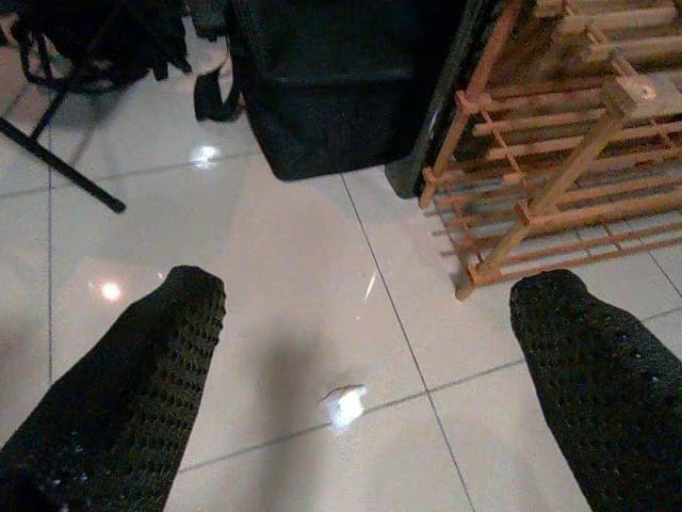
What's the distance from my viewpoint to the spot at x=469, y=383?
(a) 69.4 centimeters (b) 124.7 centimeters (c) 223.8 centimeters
a
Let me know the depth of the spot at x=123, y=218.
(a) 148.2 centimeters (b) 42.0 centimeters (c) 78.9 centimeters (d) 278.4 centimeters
c
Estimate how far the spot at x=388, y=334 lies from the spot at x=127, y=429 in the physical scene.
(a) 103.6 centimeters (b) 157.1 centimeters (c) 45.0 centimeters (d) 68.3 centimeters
d
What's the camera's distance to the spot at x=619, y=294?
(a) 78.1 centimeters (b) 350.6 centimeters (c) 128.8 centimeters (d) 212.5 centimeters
a
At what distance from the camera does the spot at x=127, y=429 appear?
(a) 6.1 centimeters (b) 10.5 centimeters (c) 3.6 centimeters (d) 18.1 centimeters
a
